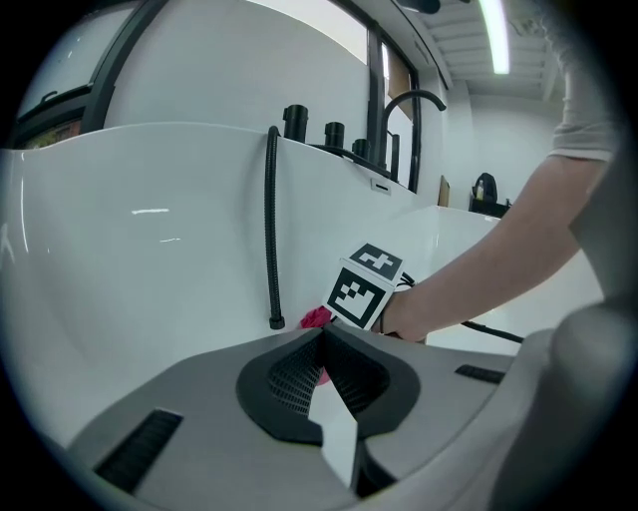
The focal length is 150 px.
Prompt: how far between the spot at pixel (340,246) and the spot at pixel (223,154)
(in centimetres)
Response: 23.8

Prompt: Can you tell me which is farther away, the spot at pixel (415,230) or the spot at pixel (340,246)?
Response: spot at pixel (415,230)

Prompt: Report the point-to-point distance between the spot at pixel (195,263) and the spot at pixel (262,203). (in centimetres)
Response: 11.2

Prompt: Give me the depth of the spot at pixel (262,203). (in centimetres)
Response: 18.8

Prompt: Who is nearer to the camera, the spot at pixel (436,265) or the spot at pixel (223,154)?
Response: spot at pixel (223,154)

